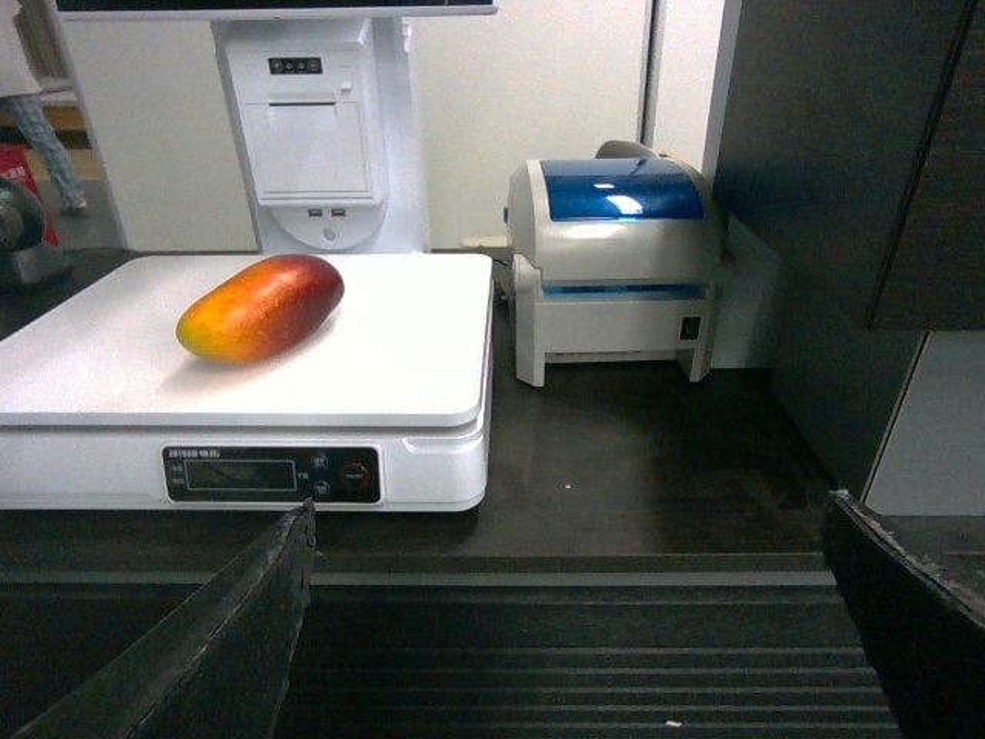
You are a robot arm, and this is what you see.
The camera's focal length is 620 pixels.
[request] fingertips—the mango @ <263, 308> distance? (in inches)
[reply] 13 in.
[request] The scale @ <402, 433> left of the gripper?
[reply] Yes.
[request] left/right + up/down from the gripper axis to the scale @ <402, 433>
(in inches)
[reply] Left by 3 in / down by 6 in.
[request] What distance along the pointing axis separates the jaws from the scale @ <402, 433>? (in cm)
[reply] 23 cm.
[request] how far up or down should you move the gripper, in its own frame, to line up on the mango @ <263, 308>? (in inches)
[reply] Down by 3 in.
